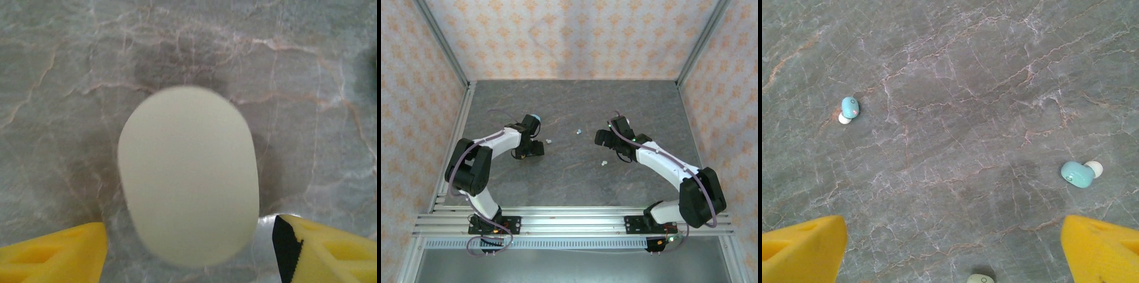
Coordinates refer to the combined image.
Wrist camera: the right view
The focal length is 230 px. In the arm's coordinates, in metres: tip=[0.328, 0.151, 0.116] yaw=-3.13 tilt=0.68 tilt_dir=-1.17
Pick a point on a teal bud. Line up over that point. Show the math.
Teal bud: at (1077, 174)
Where the gripper would land: (990, 202)
Error right in the picture ~ 0.064 m
Error up in the picture ~ 0.021 m
Picture right, in the arm's axes = (cos(yaw), sin(yaw)) = (cos(-3.13), sin(-3.13)) = (-1.000, -0.012)
Picture up, in the arm's axes = (-sin(yaw), cos(yaw)) = (0.012, -1.000)
Move = error right * picture right + error up * picture up = 0.064 * (-1.000, -0.012) + 0.021 * (0.012, -1.000) = (-0.064, -0.022) m
Target = tip + move = (0.328, 0.151) + (-0.064, -0.022) = (0.264, 0.129) m
Length of the move = sqrt((-0.064)**2 + (-0.022)**2) = 0.068 m
Lined up before moving (within 0.02 m)? 0.068 >= 0.02, so no
